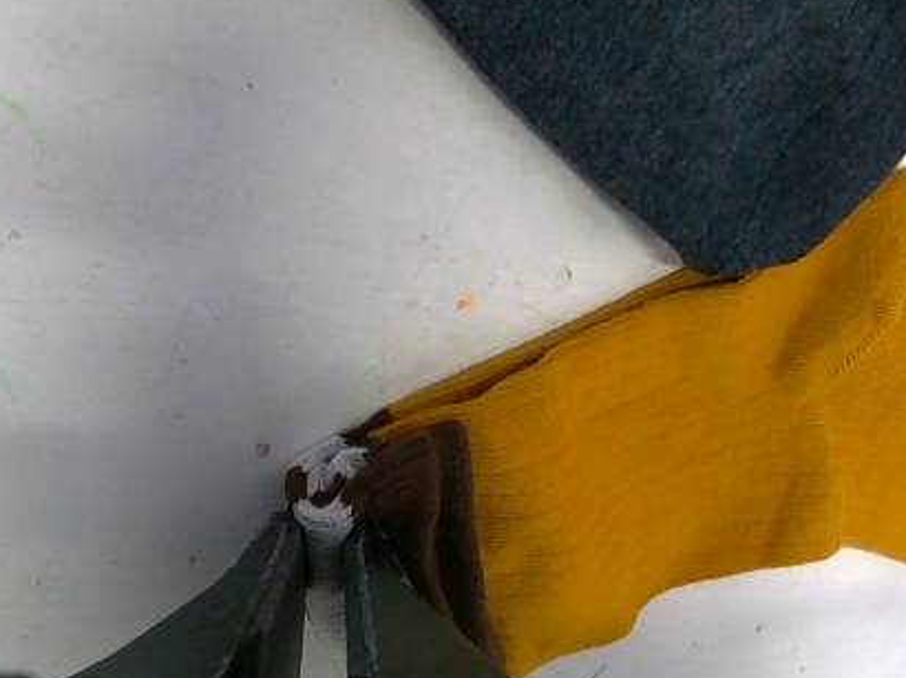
With the gripper camera fixed, should the navy sock seen at (719, 54) be shifted right or left to centre it horizontally?

left

Straight-line distance from the fingertips of the gripper to the mustard sock seen at (719, 447): greater than 200 millimetres? True or false?

false

To get to the navy sock seen at (719, 54), what vertical direction in the photo does the mustard sock seen at (719, 447) need to move in?

up

